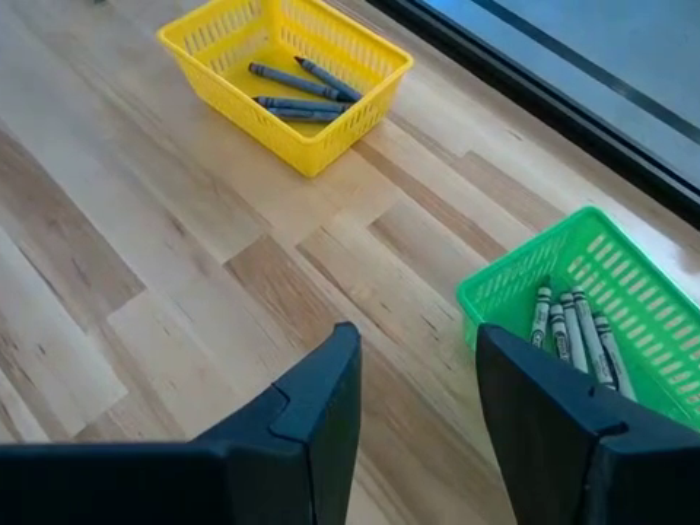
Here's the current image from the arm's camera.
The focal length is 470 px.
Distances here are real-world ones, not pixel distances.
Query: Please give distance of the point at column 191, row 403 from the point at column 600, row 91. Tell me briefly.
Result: 1829 mm or so.
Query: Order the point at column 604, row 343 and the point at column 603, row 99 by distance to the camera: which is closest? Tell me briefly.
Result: Looks like the point at column 604, row 343.
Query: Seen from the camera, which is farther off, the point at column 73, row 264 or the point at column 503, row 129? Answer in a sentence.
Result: The point at column 503, row 129 is the farther one.
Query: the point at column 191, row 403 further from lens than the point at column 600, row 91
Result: no
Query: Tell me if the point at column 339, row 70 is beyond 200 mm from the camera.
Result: yes
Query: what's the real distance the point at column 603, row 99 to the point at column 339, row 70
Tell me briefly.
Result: Looks like 1592 mm.
